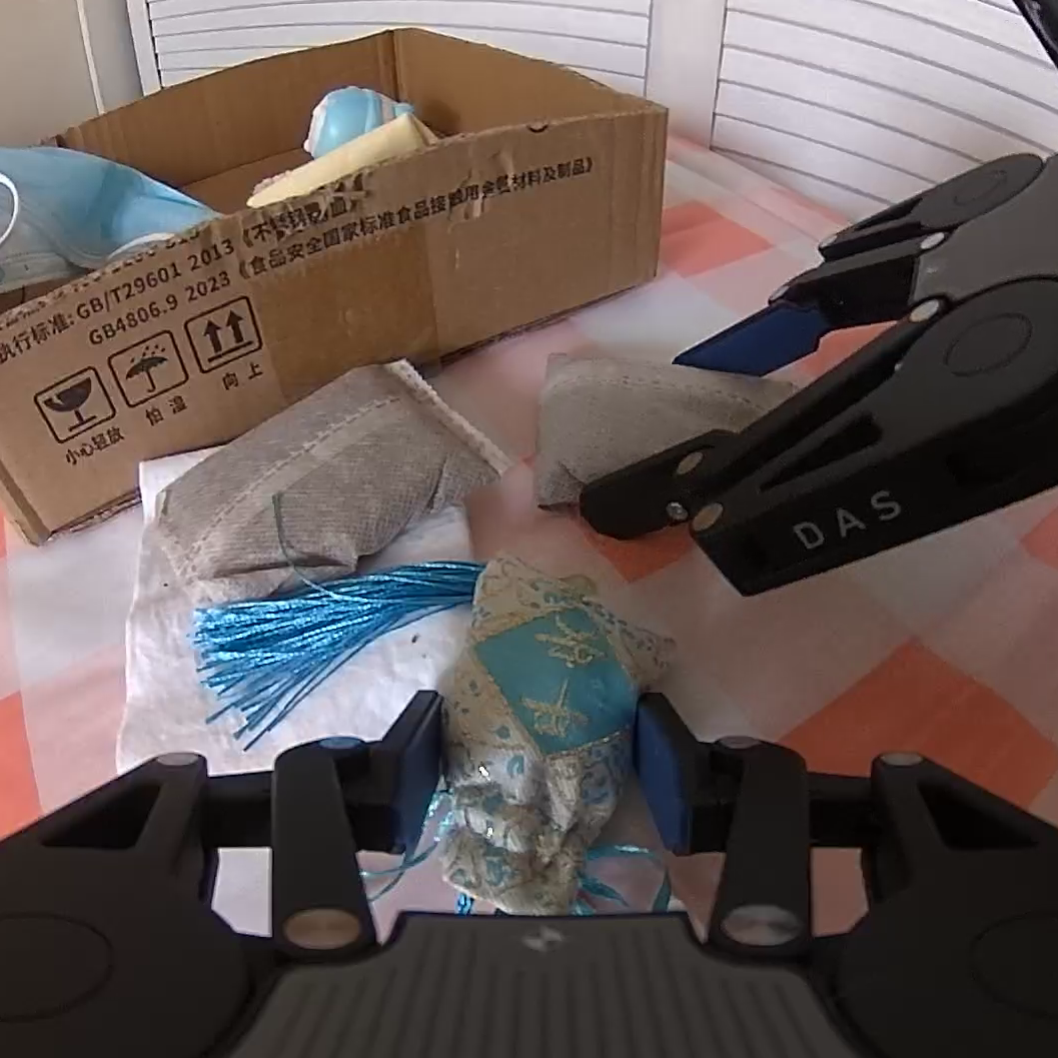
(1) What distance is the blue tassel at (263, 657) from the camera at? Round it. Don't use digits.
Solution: seven inches
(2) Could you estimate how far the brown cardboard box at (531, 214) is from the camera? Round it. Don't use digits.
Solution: nine inches
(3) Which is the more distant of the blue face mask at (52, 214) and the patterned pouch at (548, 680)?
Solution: the blue face mask
